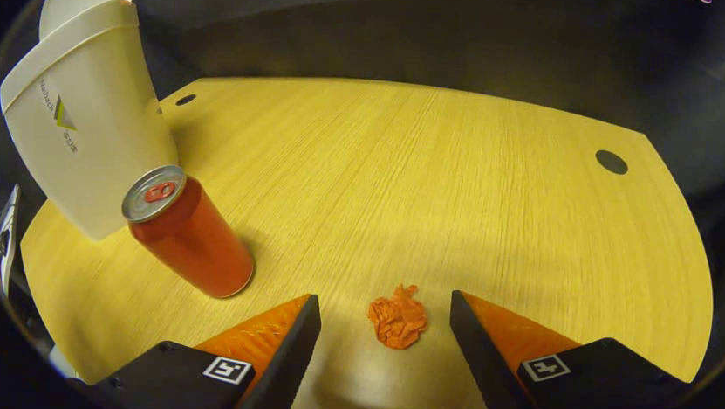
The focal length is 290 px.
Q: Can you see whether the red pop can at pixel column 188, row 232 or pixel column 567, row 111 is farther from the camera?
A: pixel column 567, row 111
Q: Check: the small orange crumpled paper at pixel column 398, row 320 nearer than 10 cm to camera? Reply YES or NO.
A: NO
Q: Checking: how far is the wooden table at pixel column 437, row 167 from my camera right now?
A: roughly 28.8 cm
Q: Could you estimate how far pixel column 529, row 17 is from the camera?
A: roughly 23.5 cm
